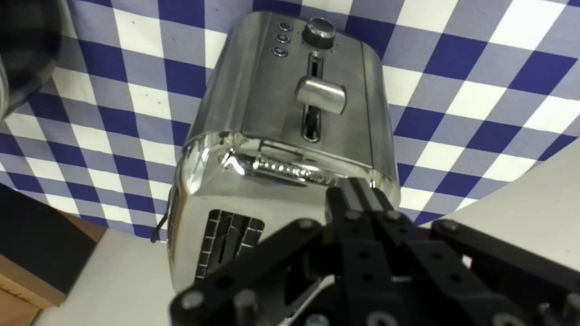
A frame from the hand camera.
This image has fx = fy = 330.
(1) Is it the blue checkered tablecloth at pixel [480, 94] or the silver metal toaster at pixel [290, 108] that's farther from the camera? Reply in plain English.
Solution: That's the blue checkered tablecloth.
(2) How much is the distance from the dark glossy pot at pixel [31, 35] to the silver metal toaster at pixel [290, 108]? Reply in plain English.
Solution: Somewhere around 24.5 cm.
